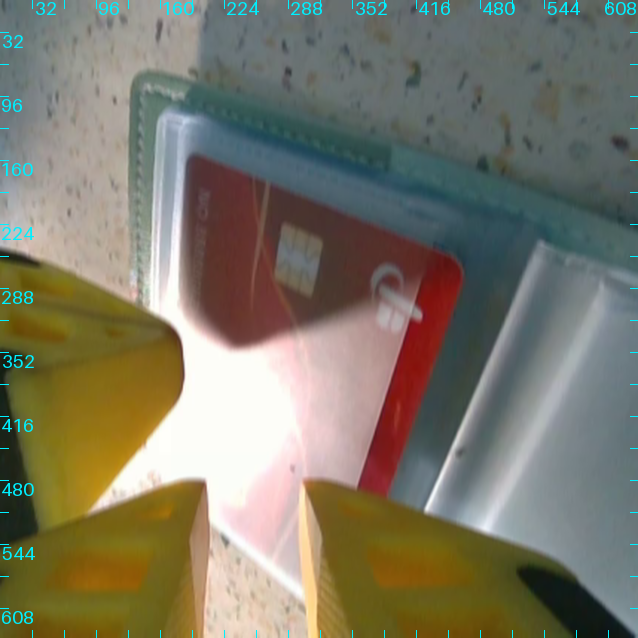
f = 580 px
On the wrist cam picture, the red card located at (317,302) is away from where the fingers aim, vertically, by 2.7 cm up.
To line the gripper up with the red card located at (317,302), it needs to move 1.1 cm right.
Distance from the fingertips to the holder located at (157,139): 7.5 cm.
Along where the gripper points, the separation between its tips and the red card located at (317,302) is 2.0 cm.
